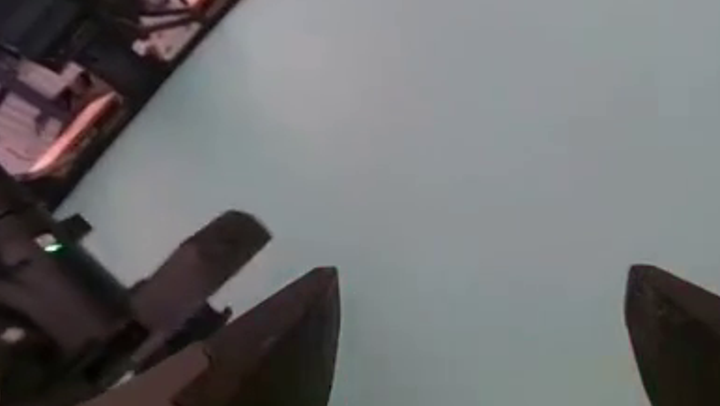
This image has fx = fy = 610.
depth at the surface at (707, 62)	24.7 centimeters
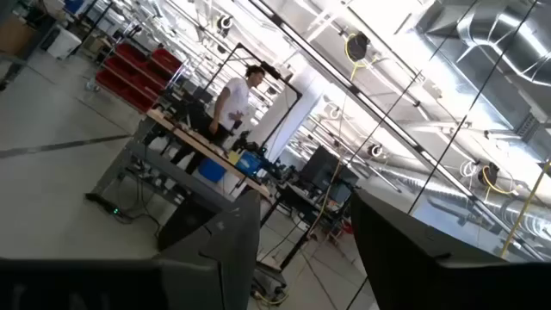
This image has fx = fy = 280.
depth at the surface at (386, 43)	321.2 centimeters
